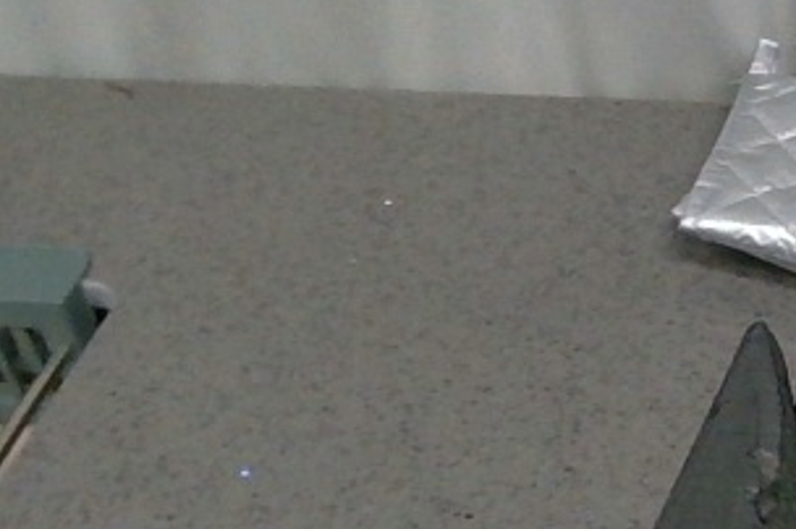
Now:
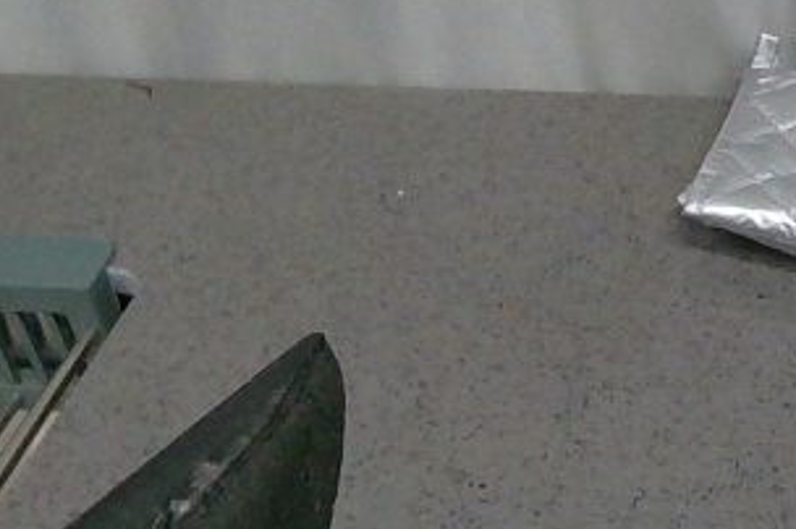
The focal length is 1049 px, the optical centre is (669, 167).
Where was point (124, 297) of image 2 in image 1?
[100, 311]
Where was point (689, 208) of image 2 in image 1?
[685, 222]
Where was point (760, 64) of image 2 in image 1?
[758, 70]
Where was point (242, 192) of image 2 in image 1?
[223, 201]
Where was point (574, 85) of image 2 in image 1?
[567, 89]
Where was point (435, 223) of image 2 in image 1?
[423, 235]
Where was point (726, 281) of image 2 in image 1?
[722, 298]
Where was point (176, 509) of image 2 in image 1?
on the gripper
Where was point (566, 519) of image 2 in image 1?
out of view
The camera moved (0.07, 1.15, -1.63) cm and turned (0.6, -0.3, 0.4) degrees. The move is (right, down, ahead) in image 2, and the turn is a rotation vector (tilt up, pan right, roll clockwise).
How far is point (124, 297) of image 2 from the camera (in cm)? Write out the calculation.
In image 1: (100, 311)
Lens distortion: small
With the camera's turn undone = (100, 311) rotated by (-0.6, 0.3, -0.4) degrees = (107, 326)
Parallax in y = 326 - 297 = 29 px
Pixels from centre = 326 - 167 = 159 px
Depth = (focal length × move down - pixels from centre × move ahead) / parallax = (1049 × 1.15 - 159 × (-1.63)) / 29 = (1206.35 - (-259.17)) / 29 = 1465.52 / 29 = 50.5 cm
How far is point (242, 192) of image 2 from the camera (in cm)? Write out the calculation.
In image 1: (223, 201)
Lens distortion: small
With the camera's turn undone = (223, 201) rotated by (-0.6, 0.3, -0.4) degrees = (230, 215)
Parallax in y = 215 - 192 = 23 px
Pixels from centre = 215 - 167 = 48 px
Depth = (focal length × move down - pixels from centre × move ahead) / parallax = (1049 × 1.15 - 48 × (-1.63)) / 23 = (1206.35 - (-78.24)) / 23 = 1284.59 / 23 = 55.9 cm
